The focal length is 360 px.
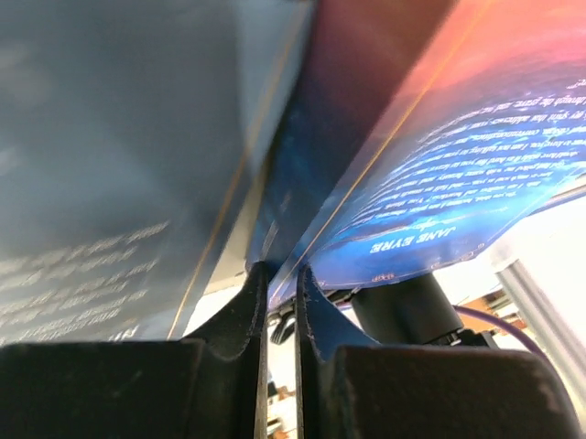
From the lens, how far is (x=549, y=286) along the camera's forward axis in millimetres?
485

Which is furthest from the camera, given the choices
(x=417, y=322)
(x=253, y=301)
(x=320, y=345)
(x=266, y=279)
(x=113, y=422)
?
(x=417, y=322)

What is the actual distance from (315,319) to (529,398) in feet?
0.199

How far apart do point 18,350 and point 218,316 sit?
0.191 feet

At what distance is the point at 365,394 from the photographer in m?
0.031

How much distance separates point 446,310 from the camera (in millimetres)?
229

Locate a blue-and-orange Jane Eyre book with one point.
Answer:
(440, 155)

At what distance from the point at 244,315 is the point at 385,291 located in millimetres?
167

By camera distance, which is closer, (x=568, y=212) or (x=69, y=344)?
(x=69, y=344)

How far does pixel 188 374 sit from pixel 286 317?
0.794ft

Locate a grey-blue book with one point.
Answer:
(111, 137)

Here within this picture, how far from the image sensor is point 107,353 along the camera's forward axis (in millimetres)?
33

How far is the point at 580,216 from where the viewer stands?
425mm

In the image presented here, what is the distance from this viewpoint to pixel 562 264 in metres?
0.480

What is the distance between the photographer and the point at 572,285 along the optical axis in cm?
46.6

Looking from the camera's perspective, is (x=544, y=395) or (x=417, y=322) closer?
(x=544, y=395)

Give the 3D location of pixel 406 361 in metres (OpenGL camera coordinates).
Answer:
(0.010, -0.013, -0.033)

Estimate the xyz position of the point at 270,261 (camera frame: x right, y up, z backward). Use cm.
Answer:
(-0.8, -1.4, -13.3)

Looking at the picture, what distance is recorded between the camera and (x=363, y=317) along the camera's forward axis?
25.3 centimetres
